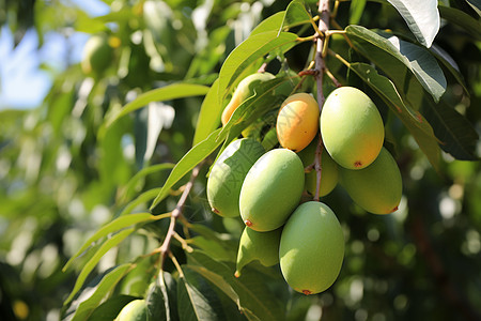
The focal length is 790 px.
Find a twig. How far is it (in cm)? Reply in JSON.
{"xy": [177, 214], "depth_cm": 107.1}
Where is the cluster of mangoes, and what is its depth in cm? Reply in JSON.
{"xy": [288, 181], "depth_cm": 80.4}
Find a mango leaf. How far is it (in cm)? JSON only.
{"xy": [401, 111], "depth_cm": 88.0}
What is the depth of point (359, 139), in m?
0.796
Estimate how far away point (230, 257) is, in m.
1.134
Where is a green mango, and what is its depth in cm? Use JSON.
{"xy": [311, 248], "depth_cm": 77.0}
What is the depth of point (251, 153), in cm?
86.9
